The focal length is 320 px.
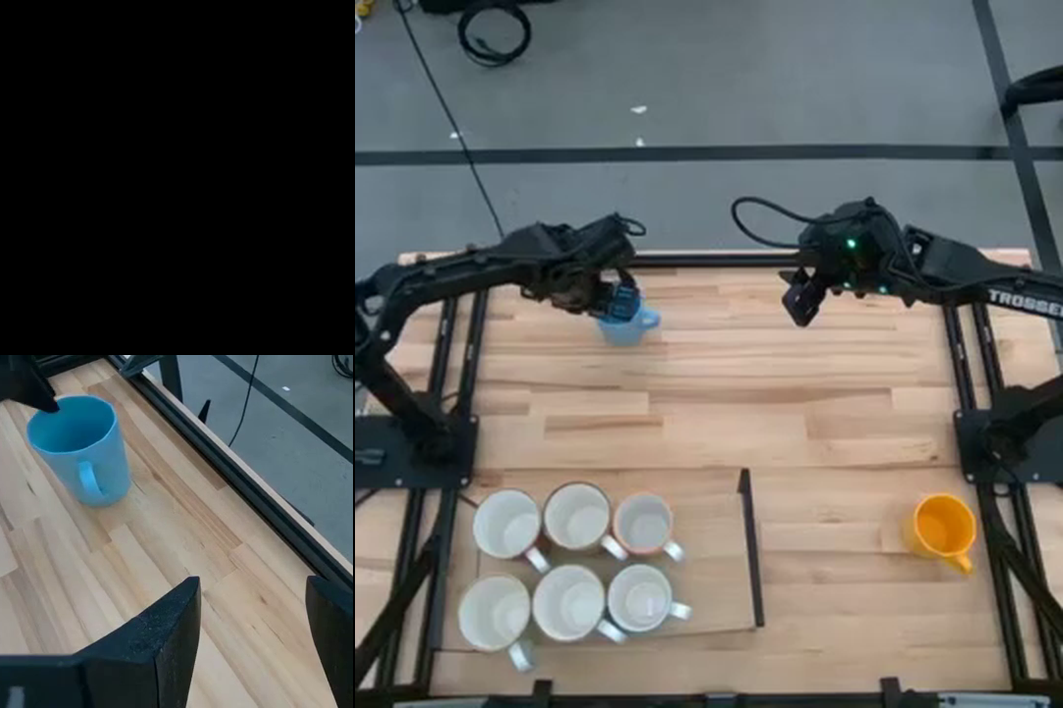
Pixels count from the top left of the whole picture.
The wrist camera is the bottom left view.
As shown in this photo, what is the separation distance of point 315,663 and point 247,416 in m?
1.704

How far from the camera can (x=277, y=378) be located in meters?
1.928

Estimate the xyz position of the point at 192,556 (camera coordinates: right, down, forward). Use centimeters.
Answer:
(1.9, 2.8, 35.7)

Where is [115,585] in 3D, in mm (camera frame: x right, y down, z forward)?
(-63, 57, 350)

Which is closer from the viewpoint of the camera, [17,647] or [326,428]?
[17,647]

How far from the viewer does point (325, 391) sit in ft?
5.968

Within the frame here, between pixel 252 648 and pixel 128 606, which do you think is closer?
pixel 252 648

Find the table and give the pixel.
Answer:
[77,571]

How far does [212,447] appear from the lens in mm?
419

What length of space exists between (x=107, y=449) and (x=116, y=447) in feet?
0.048

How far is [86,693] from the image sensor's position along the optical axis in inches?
1.48

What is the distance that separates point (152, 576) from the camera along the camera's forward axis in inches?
13.81

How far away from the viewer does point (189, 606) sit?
0.084m

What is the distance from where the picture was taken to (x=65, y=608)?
0.344m

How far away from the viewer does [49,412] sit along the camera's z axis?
354 mm

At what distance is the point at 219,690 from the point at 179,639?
0.795 feet

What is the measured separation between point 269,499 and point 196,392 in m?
1.752

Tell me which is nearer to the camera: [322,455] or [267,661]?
[267,661]
